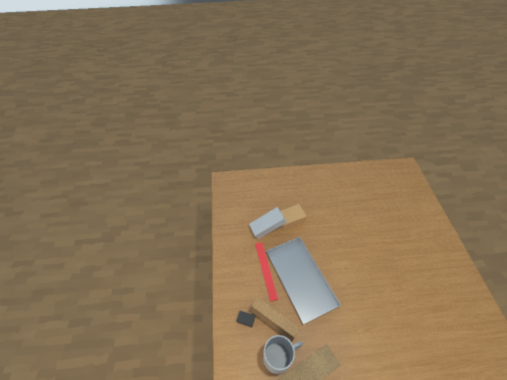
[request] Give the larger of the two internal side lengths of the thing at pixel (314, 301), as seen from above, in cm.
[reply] 26.8 centimeters
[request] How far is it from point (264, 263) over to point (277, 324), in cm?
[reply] 23.1 centimeters
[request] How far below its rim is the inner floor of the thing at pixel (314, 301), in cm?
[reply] 2.0 centimeters
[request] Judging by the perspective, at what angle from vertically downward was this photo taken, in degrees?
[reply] 36°
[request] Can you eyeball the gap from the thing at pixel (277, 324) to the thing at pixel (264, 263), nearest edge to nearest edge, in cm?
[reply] 3.2 centimeters
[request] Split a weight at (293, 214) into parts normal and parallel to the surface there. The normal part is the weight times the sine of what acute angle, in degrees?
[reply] 89°
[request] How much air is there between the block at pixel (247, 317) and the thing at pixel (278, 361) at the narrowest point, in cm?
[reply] 7.0 centimeters
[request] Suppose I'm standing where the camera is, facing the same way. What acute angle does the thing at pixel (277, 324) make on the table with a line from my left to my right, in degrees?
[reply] 35°
